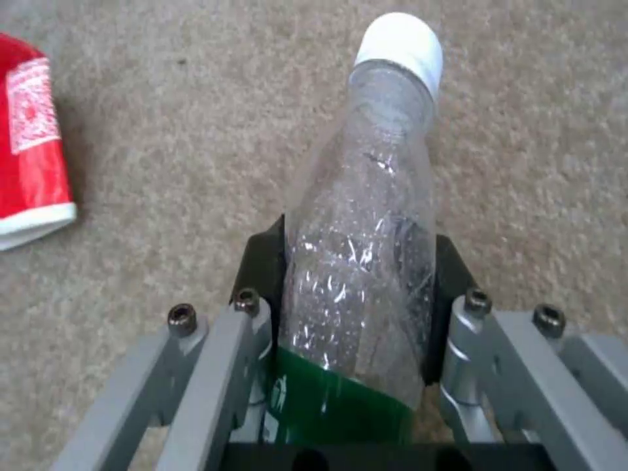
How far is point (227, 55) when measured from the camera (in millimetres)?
203

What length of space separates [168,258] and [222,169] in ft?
0.145

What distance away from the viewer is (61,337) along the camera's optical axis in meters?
0.147

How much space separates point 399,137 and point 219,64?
14.2 centimetres

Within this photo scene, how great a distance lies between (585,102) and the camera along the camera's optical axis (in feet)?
0.476

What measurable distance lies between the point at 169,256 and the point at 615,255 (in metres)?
0.191

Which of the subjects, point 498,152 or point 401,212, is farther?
point 498,152

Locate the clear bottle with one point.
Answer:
[367, 261]

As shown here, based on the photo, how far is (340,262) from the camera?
0.088m

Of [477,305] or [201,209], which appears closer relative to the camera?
[477,305]

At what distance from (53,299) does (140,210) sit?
5.1cm

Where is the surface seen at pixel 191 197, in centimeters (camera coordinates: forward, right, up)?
(16.6, -6.4, 1.6)

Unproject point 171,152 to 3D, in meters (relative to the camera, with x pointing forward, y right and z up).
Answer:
(0.180, -0.082, 0.036)

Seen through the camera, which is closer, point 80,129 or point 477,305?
point 477,305

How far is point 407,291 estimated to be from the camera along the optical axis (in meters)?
0.091

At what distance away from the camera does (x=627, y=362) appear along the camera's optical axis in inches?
2.60

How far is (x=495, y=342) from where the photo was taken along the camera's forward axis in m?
0.075

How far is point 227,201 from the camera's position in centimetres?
16.2
